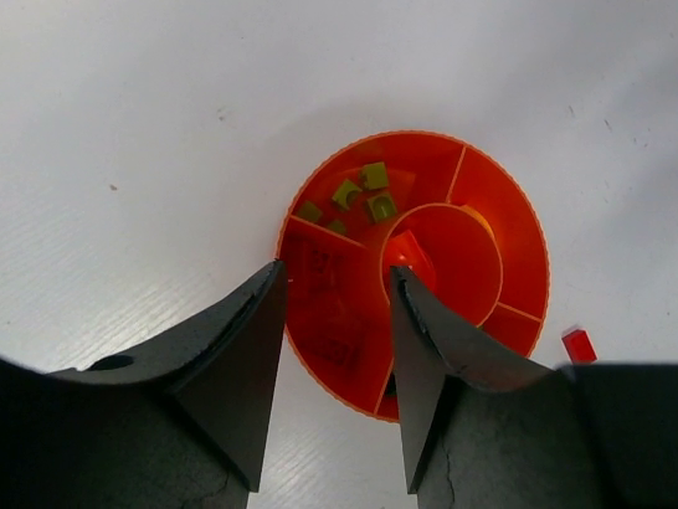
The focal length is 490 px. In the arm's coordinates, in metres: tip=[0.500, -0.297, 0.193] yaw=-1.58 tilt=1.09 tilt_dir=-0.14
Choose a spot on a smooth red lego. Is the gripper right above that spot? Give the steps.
Smooth red lego: pixel (576, 342)
Going straight down, the gripper lands at: (282, 290)
Offset right in the picture ~ 0.220 m
Offset up in the picture ~ -0.035 m
Picture right, in the arm's axes = (cos(yaw), sin(yaw)) = (cos(-1.58), sin(-1.58)) = (-0.009, -1.000)
Picture up, in the arm's axes = (-sin(yaw), cos(yaw)) = (1.000, -0.009)
Move = offset right * picture right + offset up * picture up = 0.220 * (-0.009, -1.000) + (-0.035) * (1.000, -0.009) = (-0.037, -0.220) m
Target = tip + move = (0.500, -0.297) + (-0.037, -0.220) = (0.463, -0.517) m
Distance to move = sqrt((-0.037)**2 + (-0.220)**2) = 0.223 m
Lined up (within 0.02 m)? 0.223 >= 0.02, so no
